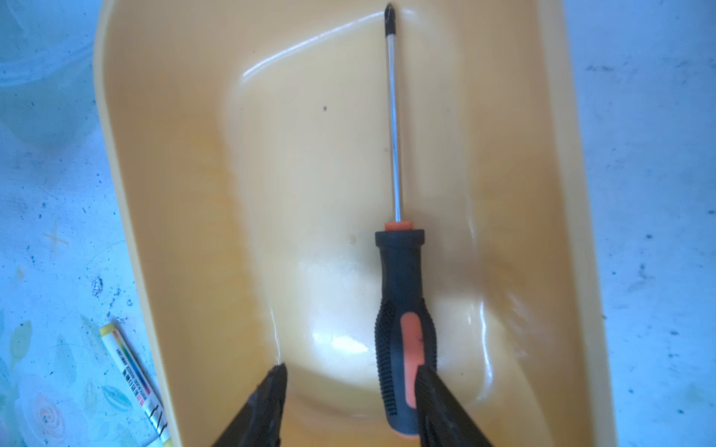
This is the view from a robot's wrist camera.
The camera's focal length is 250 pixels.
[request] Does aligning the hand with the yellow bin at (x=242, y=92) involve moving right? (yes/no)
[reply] No
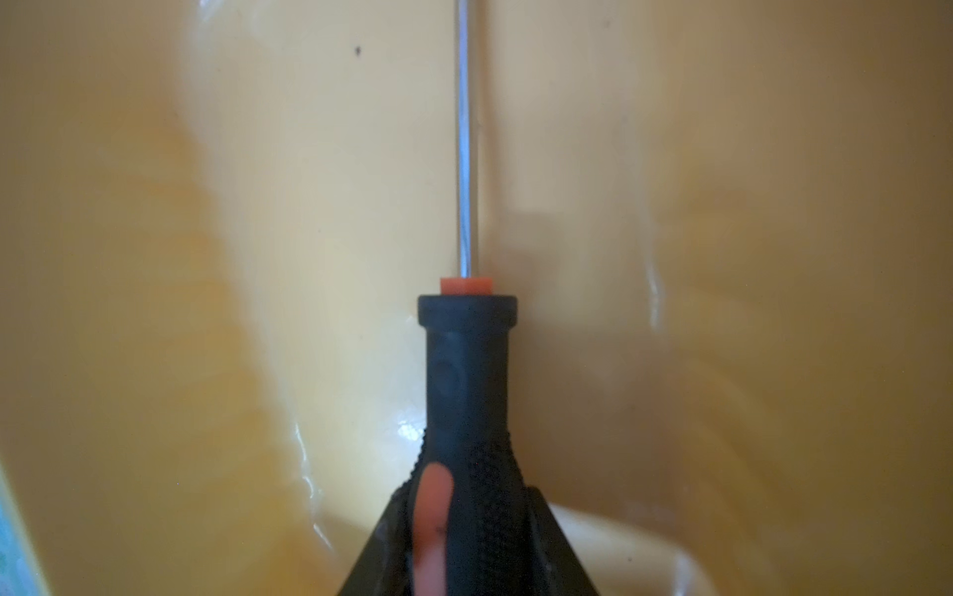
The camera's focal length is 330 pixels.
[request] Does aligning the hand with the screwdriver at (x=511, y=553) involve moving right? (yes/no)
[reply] Yes
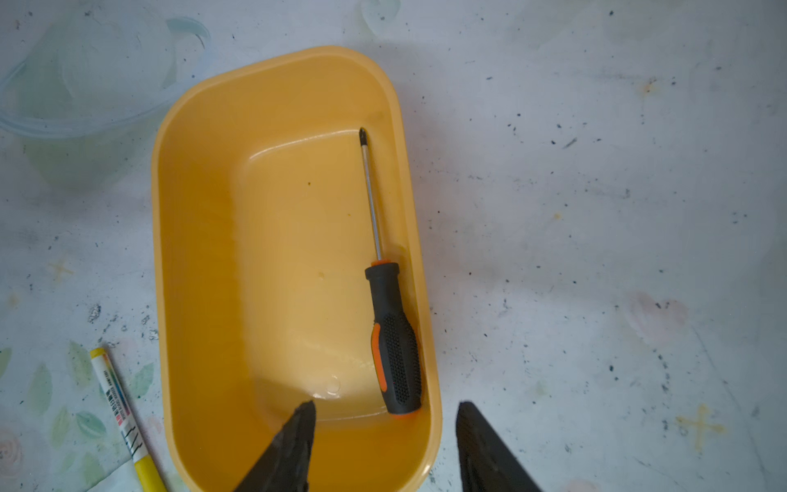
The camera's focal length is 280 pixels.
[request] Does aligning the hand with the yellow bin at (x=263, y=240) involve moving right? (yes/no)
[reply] No
